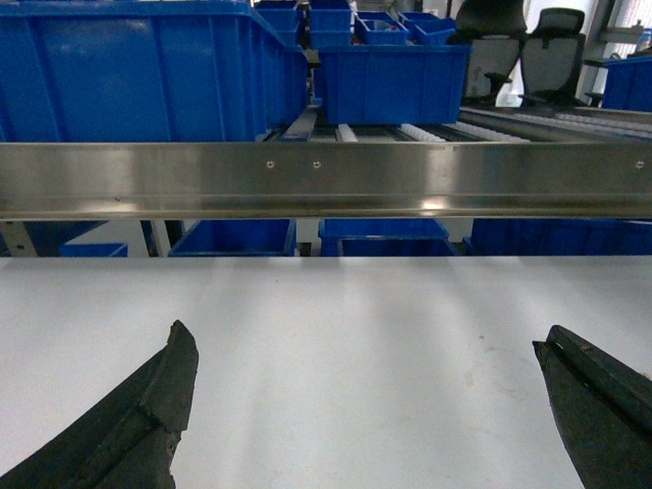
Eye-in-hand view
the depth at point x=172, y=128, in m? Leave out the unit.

0.495

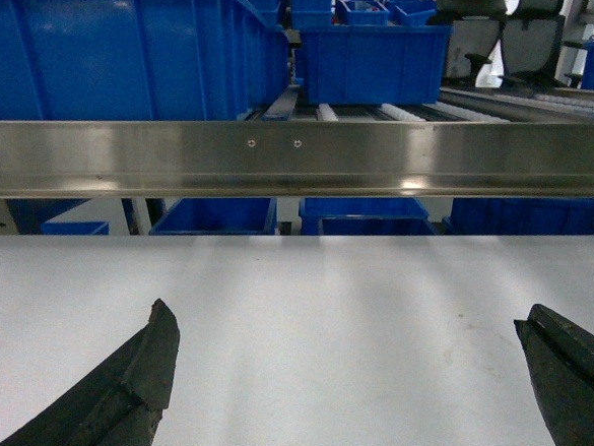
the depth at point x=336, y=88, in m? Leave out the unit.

0.981

